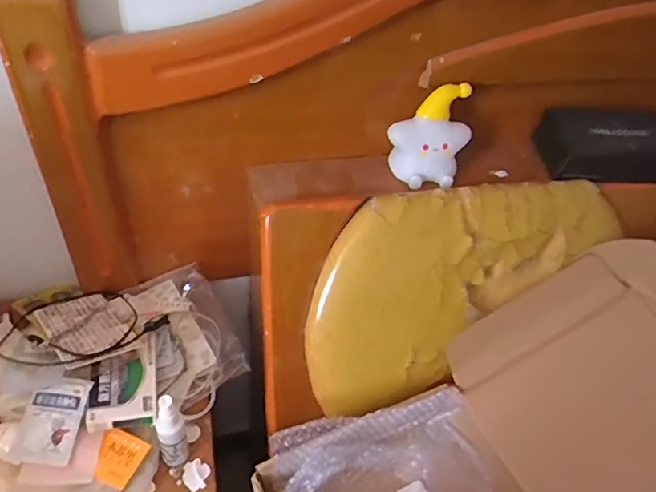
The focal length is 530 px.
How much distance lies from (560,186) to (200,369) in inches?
21.57

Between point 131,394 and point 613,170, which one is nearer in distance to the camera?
point 131,394

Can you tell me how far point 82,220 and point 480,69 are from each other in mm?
724

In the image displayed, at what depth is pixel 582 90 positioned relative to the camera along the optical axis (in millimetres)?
830

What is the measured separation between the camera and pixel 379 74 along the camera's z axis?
0.696 m

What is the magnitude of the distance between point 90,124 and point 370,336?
1.413ft

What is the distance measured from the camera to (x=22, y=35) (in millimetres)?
523

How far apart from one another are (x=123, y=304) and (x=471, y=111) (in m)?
0.579

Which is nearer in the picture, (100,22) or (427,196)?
(100,22)

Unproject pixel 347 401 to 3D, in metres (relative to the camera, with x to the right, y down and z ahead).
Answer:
(0.026, 0.210, 0.709)

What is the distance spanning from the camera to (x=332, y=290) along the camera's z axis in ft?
2.188

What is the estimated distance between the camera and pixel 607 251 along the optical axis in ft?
2.243

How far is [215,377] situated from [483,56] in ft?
2.281

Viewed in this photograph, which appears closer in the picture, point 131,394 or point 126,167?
point 131,394

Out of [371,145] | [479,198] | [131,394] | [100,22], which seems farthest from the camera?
[371,145]

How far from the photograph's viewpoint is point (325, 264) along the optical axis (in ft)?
2.158

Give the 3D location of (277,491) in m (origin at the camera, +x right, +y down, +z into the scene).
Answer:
(-0.063, 0.301, 0.646)

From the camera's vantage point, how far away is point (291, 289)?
66.2 cm

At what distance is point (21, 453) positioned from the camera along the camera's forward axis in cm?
59.3

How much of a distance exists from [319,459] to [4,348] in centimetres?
42.1

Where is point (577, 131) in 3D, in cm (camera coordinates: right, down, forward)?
(37.2, -17.0, 79.1)

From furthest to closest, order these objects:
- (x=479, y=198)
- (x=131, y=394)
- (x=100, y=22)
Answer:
(x=479, y=198)
(x=131, y=394)
(x=100, y=22)

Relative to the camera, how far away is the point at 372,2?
0.634 meters
